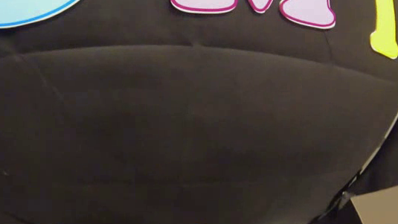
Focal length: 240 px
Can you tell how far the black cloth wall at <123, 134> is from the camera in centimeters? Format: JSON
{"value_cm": 45.7}

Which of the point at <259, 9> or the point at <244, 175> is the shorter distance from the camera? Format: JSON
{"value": "point at <259, 9>"}

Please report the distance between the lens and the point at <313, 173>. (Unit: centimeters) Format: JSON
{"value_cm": 66.8}

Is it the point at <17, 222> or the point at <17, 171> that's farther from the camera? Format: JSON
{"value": "point at <17, 222>"}

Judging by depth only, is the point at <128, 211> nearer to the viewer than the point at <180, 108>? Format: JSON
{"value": false}

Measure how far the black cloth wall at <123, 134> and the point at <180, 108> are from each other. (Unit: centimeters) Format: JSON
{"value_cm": 12.6}

